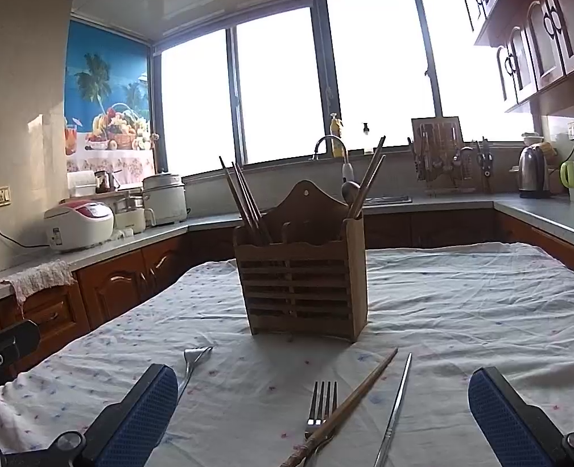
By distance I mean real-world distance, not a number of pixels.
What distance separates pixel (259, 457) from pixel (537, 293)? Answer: Close to 16.8 inches.
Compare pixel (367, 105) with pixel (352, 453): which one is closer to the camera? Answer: Pixel (352, 453) is in front.
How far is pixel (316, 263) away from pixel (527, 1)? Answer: ~59.1 inches
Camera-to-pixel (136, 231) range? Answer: It's roughly 67.2 inches from the lens.
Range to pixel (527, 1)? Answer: Its depth is about 37.7 inches.
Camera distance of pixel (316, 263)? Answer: The depth is 15.3 inches.
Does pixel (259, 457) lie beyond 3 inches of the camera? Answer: Yes
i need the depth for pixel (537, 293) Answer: Maybe 15.7 inches.
